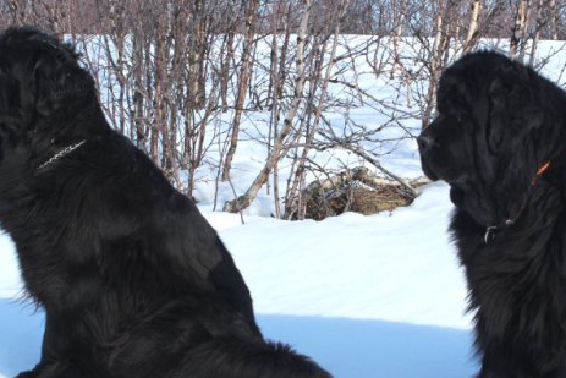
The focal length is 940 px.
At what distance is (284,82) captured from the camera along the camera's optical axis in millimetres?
9098

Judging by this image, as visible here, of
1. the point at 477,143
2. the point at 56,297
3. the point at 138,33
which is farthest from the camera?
the point at 138,33

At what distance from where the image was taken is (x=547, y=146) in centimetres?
348

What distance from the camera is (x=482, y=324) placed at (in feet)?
11.8

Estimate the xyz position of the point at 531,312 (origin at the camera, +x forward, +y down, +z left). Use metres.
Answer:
(3.45, 0.46, -0.93)

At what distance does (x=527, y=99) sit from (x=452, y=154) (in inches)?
13.3

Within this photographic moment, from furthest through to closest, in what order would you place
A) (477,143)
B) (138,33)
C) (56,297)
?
(138,33), (56,297), (477,143)

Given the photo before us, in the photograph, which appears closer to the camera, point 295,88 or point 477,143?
point 477,143

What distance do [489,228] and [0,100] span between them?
2.26m

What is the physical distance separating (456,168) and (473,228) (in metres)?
0.31

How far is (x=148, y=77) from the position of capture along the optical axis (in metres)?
8.60

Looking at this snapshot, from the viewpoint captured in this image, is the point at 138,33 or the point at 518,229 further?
the point at 138,33

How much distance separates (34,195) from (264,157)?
23.3 ft

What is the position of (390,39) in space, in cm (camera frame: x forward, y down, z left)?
(1290, -204, -148)

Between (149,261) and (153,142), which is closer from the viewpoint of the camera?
(149,261)

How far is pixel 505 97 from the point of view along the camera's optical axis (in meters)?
3.41

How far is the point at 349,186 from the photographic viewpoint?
30.3ft

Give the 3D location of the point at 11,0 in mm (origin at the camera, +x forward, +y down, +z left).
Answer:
(9012, -1741, 2511)

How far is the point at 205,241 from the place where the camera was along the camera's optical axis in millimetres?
4444

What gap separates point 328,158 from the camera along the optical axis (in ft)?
32.9

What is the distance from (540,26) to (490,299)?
608cm

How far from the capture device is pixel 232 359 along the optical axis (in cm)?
413

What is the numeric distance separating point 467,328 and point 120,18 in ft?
15.2
